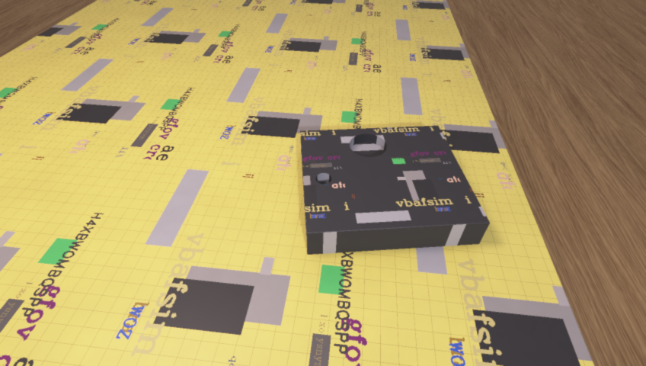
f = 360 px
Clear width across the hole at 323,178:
2 cm
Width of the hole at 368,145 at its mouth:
5 cm
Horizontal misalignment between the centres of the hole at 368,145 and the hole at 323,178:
9 cm
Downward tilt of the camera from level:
44 deg
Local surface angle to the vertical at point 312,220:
90 deg
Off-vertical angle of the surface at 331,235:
1 deg
